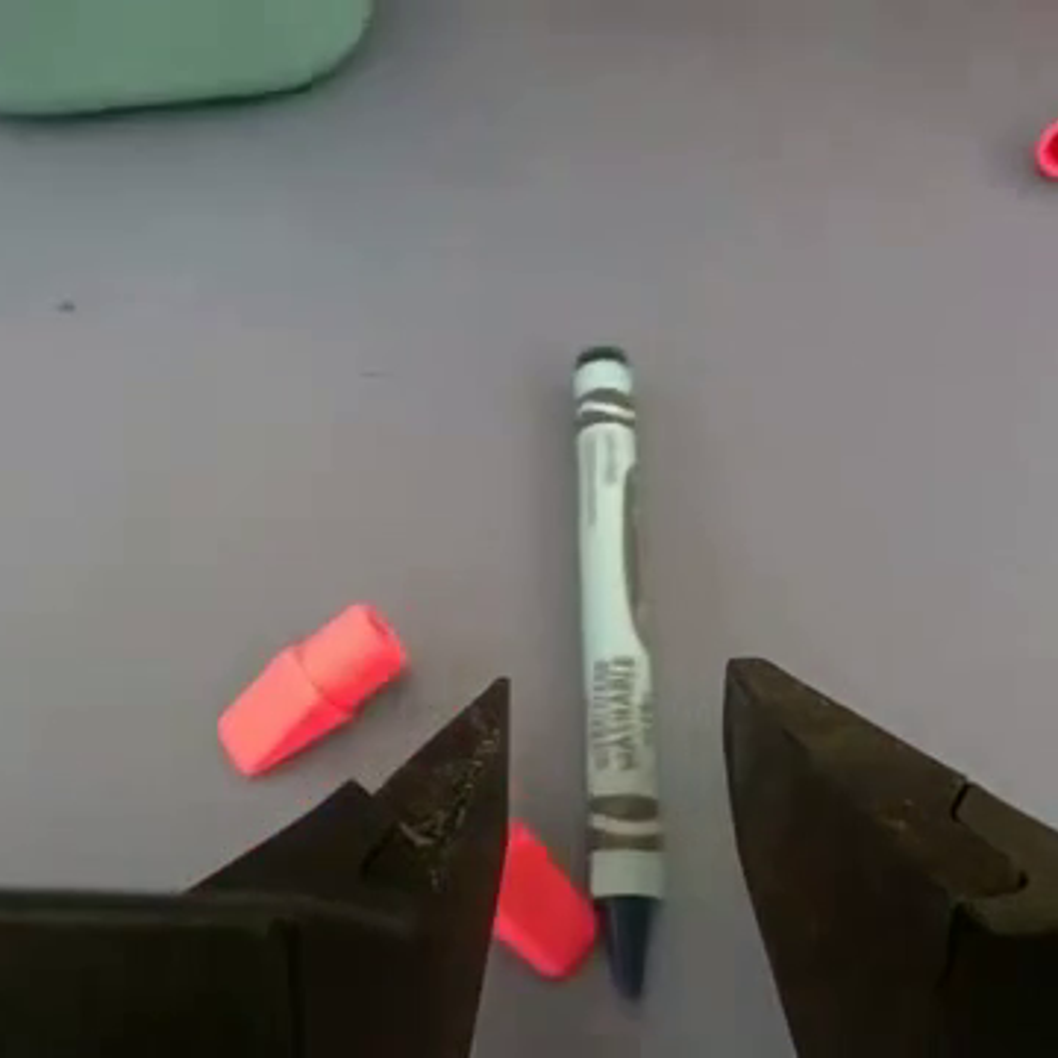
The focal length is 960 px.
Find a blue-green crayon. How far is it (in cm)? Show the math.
Location: (621, 709)
Edges: (597, 350), (633, 999)
Span in the image = sqrt((633 - 597)**2 + (999 - 350)**2) = 650 px
Real span ~ 9.0 cm
Depth = focal length * real span / span in the image = 960 * 9.0 / 650 = 13.3 cm
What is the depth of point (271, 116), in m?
0.19
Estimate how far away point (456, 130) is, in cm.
18.6
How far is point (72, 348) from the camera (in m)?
0.16
